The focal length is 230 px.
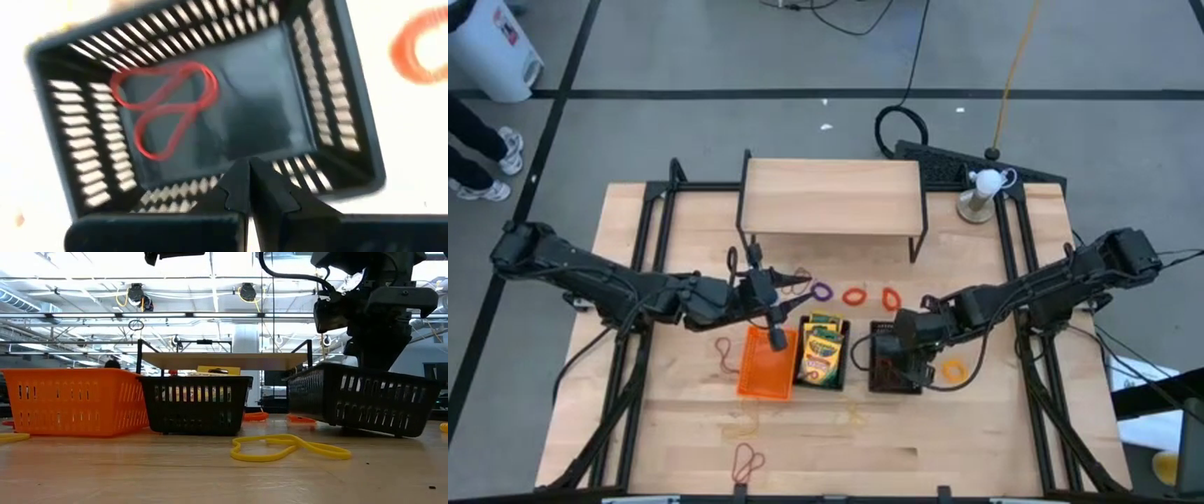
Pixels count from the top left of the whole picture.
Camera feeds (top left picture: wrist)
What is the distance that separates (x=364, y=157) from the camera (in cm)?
10.5

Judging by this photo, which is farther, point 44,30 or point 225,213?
point 44,30

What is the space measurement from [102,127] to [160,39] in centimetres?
7.2

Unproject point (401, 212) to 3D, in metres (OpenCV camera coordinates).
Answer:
(0.116, 0.056, 0.147)

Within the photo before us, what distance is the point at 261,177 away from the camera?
81mm

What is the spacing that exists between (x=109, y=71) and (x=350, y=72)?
15.5 centimetres

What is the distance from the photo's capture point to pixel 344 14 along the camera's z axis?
3.82 inches

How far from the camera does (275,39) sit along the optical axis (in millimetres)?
151

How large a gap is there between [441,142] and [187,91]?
168 millimetres

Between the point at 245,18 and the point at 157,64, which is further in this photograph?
the point at 157,64

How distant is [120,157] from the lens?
16.2 centimetres

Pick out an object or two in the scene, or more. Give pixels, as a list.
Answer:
- red rubber band (164,101)

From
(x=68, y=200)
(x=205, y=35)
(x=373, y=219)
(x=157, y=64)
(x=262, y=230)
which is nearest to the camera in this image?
(x=373, y=219)

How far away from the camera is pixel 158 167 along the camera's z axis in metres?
0.170

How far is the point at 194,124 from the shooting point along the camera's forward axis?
163mm

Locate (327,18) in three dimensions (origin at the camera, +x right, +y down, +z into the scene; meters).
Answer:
(0.048, -0.051, 0.105)

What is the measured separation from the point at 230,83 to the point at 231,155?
0.050 metres

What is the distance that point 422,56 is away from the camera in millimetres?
138
